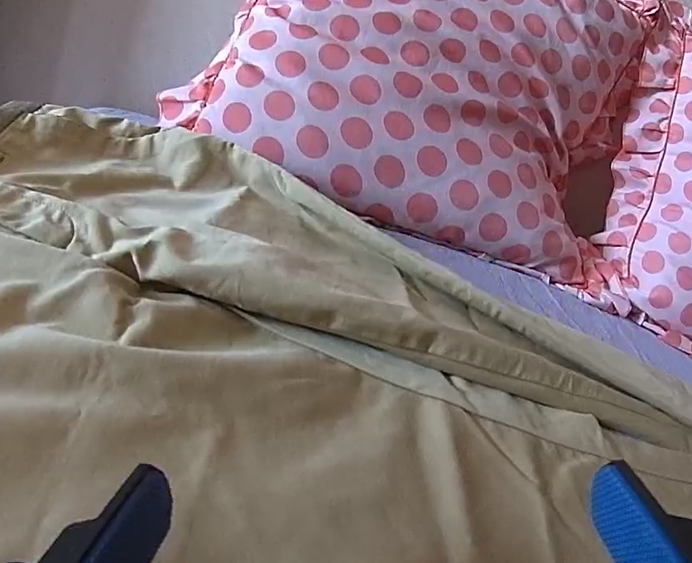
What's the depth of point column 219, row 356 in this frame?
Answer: ~20.5 centimetres
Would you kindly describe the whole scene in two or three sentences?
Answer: A large piece of khaki fabric with folds and seams covers most of the foreground, lying over a pale purple surface that looks like bedding. Two white pillows with pinkish-red dots and ruffled edges sit toward the top and right. Two gripper tips, one dark and one with a blue face, reach in from the bottom corners.
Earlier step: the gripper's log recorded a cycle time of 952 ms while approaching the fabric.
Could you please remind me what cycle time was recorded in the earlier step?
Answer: The recorded cycle time was 952 ms.
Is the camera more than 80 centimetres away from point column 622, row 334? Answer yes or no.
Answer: No
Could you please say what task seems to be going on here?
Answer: The gripper seems to be getting ready to handle or fold the khaki cloth item.
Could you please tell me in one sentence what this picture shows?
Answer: A rumpled khaki cloth item lies on a light purple surface beside ruffled white pillows with pinkish-red polka dots, with gripper tips visible at the bottom.
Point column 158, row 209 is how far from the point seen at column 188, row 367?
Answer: ~18.2 centimetres
